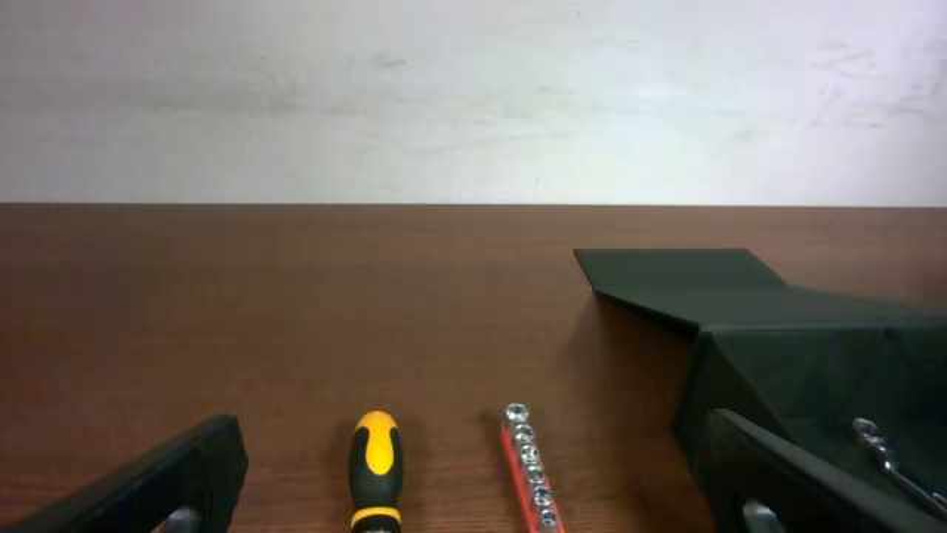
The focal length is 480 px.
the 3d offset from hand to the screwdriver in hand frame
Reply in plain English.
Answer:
5.1cm to the left, 12.9cm down and 11.1cm forward, relative to the hand.
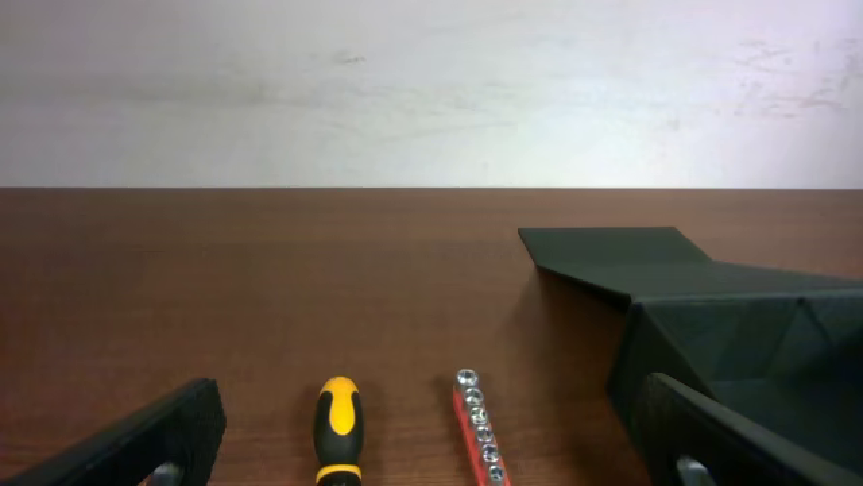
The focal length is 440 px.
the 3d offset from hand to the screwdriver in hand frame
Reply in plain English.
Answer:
5.3cm to the left, 13.2cm down and 10.1cm forward, relative to the hand.
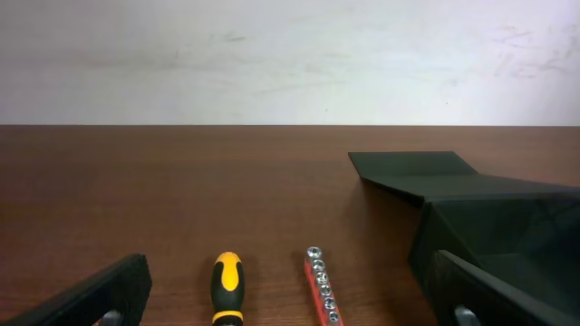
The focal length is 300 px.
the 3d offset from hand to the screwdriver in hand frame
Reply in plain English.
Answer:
5.3cm to the left, 13.0cm down and 10.3cm forward, relative to the hand.
